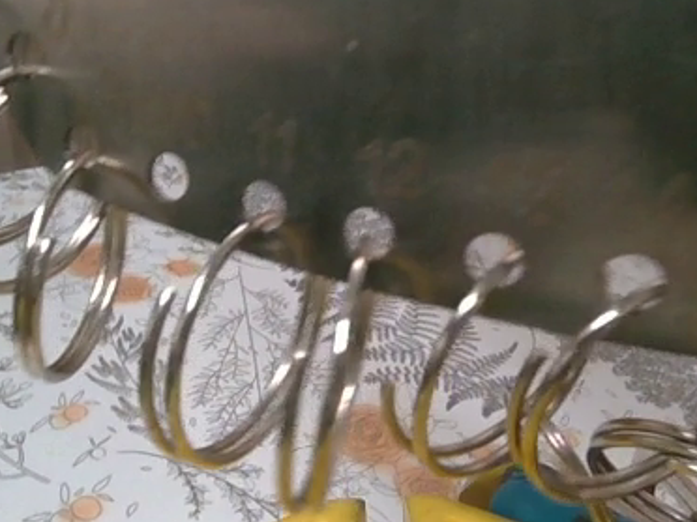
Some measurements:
estimated depth of pixel (662,395) (m):
0.400
estimated depth of pixel (55,111) (m):
0.066
estimated depth of pixel (368,275) (m):
0.062
estimated depth of pixel (100,188) (m):
0.068
estimated depth of pixel (55,436) (m):
0.335
estimated depth of pixel (400,384) (m):
0.387
depth at pixel (656,412) (m):
0.389
point-to-point distance pixel (55,436)–pixel (656,412) (m):
0.304
